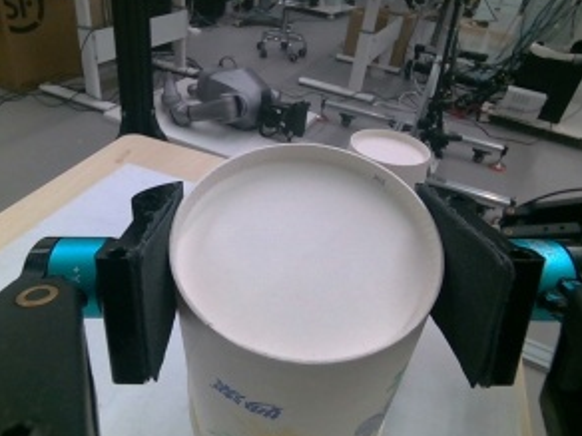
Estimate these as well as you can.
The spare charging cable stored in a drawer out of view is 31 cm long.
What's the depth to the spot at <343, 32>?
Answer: ~3.988 meters
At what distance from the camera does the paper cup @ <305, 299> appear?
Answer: ~0.082 meters
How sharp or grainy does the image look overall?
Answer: The image is somewhat soft and grainy, with limited fine detail.
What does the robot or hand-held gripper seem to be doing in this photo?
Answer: Gripping an upside-down paper cup
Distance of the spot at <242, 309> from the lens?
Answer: ~0.080 meters
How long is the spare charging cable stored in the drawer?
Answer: 31 cm
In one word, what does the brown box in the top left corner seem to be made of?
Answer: Cardboard
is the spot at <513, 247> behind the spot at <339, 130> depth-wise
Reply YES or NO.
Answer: NO
